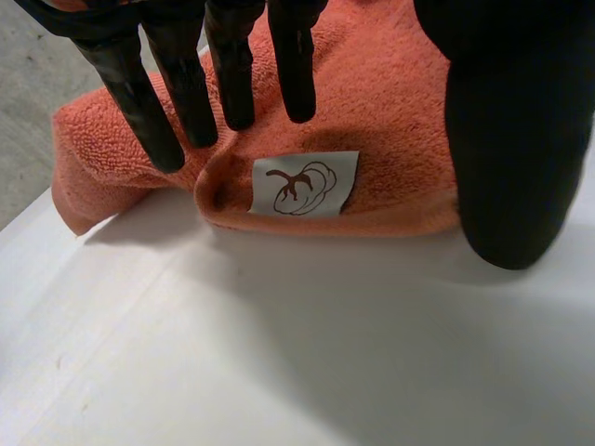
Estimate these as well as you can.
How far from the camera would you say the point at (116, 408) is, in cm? ~14.1 centimeters.
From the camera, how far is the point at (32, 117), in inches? ~22.9 inches.
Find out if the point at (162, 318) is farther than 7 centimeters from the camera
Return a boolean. True
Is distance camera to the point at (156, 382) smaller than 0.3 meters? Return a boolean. True
